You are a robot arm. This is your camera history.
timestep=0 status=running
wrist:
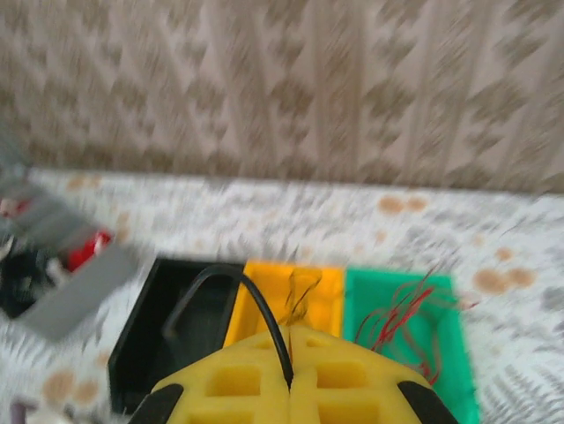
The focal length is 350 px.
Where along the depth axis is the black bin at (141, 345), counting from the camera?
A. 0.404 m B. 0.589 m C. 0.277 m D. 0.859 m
A
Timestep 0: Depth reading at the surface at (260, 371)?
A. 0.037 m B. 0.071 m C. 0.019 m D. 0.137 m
B
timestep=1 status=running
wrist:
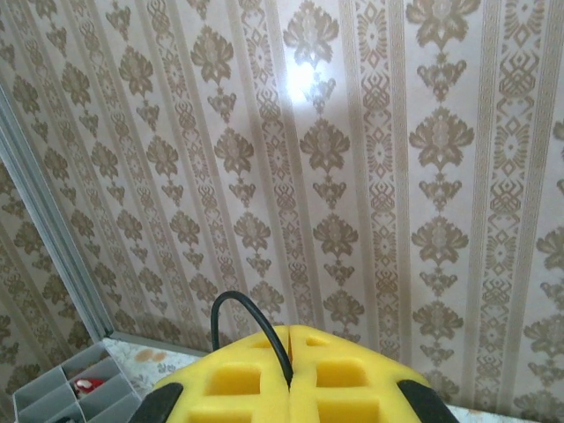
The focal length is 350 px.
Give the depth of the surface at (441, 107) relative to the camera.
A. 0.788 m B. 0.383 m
B
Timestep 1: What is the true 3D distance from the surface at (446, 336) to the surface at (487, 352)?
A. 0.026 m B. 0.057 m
B
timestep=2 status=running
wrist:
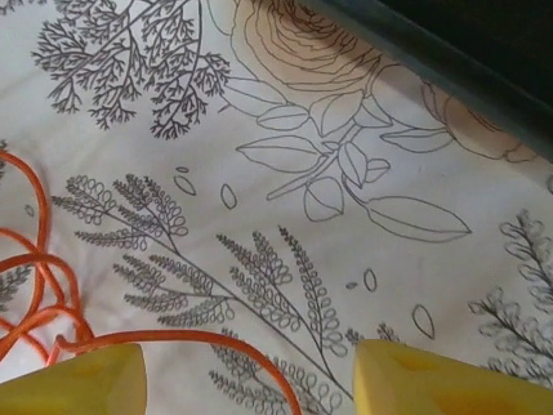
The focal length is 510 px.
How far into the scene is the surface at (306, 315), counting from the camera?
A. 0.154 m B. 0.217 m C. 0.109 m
C
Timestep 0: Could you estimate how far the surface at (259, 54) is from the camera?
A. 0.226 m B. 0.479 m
B
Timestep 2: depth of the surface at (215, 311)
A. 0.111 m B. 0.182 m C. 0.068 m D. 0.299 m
A
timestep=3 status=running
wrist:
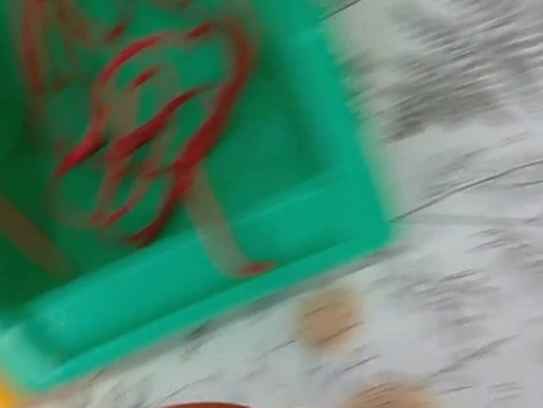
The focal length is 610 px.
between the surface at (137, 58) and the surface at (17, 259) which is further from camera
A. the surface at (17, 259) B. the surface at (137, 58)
B
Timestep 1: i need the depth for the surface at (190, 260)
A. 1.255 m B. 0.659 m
B
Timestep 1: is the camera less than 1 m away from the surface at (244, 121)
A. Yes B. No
A
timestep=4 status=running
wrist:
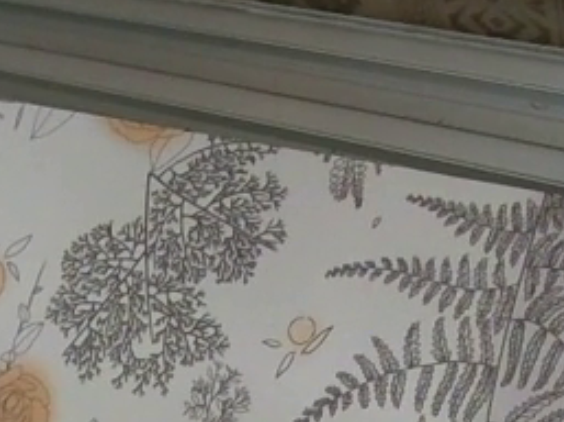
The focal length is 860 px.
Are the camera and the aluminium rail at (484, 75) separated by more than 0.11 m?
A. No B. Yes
B
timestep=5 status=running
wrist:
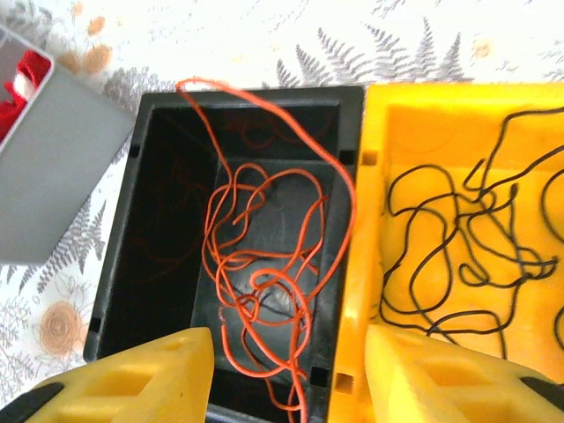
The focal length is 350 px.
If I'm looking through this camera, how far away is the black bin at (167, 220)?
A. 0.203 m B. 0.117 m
A
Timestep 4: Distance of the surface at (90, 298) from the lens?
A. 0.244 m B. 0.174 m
A
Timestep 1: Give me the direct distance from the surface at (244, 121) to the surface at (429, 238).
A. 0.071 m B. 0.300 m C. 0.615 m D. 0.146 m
B
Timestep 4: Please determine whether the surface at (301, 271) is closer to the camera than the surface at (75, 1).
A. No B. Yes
B
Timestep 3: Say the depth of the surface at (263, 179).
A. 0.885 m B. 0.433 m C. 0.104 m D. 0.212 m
D
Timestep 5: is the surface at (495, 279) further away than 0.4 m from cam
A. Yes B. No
B
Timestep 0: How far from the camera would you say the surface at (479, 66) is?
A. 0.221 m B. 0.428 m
B
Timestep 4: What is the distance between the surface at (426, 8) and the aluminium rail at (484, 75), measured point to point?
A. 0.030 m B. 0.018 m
A
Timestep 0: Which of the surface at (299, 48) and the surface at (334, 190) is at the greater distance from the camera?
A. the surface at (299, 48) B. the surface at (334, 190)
B
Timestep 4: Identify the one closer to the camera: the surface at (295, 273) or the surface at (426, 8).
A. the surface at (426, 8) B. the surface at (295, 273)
B
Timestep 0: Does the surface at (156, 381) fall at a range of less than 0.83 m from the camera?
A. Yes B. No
A
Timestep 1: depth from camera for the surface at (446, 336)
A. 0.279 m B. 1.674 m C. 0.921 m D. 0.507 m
D
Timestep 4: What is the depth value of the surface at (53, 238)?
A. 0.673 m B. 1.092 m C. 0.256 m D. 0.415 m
C
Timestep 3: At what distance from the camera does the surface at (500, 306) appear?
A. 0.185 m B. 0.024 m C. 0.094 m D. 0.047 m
A
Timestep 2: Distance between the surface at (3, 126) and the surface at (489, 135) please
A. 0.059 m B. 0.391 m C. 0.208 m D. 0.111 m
D
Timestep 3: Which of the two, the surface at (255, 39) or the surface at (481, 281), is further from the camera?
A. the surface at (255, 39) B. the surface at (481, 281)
A
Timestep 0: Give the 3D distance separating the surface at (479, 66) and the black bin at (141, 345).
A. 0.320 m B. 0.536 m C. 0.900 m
B
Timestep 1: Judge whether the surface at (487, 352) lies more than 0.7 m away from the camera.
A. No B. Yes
A
